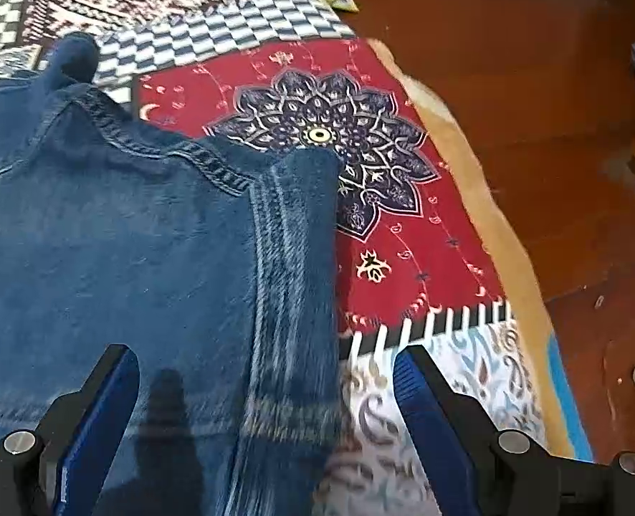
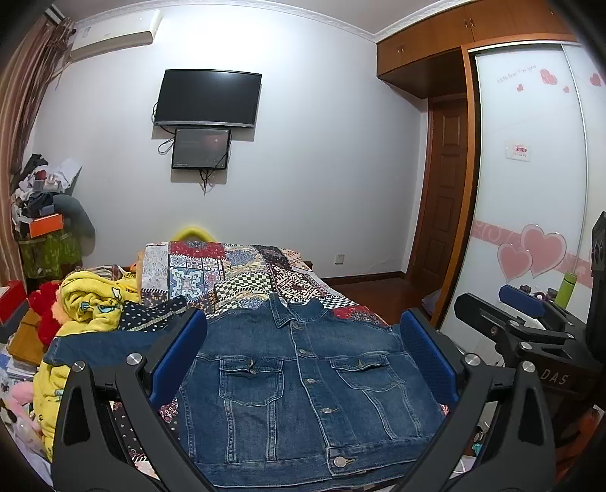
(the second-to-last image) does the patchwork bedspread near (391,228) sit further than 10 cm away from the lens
yes

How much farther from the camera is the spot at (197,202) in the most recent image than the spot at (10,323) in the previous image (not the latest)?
132.9 cm

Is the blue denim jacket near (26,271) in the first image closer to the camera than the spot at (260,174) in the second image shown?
yes

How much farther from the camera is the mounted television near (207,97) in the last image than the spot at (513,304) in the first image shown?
102.8 cm

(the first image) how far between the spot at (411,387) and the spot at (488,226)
approximately 13.8 cm

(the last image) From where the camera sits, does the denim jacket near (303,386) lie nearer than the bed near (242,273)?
yes

